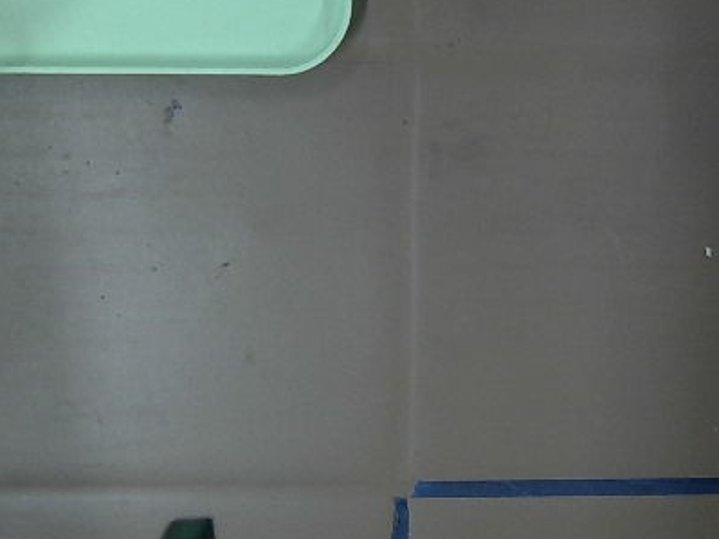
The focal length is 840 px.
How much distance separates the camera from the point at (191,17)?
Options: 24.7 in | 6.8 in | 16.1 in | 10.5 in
16.1 in
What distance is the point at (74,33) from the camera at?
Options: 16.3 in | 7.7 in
16.3 in
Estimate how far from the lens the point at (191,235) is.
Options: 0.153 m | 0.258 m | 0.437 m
0.437 m
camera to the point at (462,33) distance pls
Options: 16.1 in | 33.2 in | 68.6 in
16.1 in
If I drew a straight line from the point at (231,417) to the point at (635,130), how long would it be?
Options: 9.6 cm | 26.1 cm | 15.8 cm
26.1 cm
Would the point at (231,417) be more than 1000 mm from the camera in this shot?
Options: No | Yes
No
